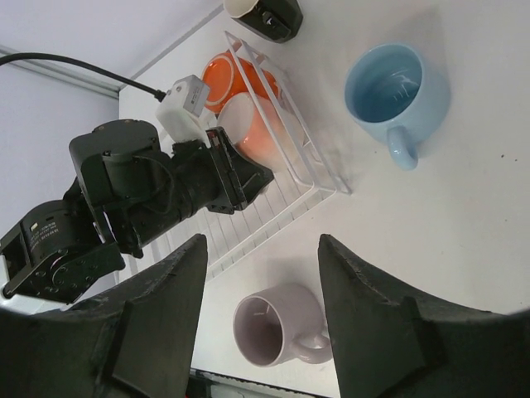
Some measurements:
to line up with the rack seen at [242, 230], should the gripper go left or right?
Left.

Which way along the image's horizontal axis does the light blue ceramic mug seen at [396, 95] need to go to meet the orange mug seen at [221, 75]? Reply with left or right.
Left.

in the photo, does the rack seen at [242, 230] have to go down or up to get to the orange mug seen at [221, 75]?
Up.

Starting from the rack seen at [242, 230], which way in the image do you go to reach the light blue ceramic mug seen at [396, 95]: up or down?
Up.

